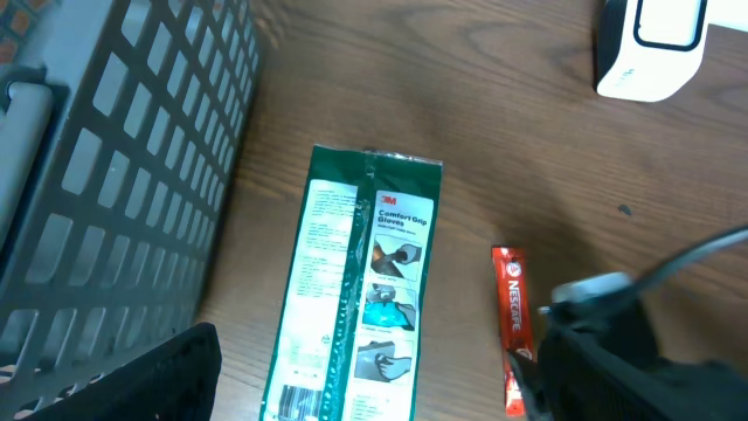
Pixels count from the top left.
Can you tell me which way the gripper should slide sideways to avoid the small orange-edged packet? Left.
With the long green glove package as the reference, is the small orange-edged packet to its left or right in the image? Right.
